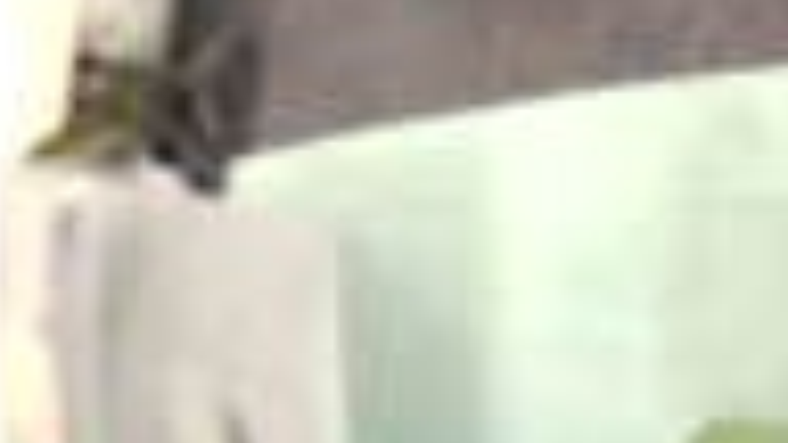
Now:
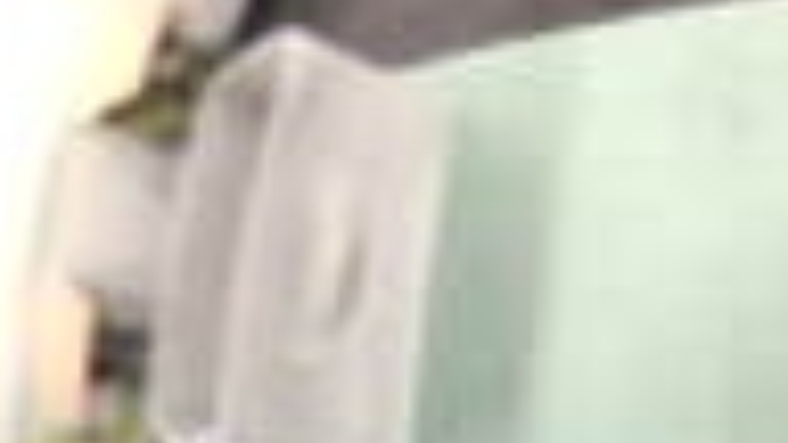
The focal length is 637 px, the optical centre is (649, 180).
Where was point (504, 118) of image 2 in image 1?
[401, 246]
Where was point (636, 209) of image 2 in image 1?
[609, 436]
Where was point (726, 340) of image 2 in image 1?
out of view
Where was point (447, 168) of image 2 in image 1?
[345, 305]
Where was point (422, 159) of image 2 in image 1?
[312, 316]
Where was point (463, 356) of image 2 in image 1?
out of view
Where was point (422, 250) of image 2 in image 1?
[337, 429]
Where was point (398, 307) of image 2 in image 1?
out of view
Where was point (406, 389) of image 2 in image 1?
out of view
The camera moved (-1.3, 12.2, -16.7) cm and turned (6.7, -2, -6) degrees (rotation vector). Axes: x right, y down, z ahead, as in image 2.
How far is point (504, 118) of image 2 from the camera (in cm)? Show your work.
Same point in image 1: (401, 246)
Lens distortion: too large to triangulate
Depth ≈ 51.1 cm
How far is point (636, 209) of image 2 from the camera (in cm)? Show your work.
Same point in image 1: (609, 436)
Lens distortion: too large to triangulate
Depth ≈ 41.9 cm
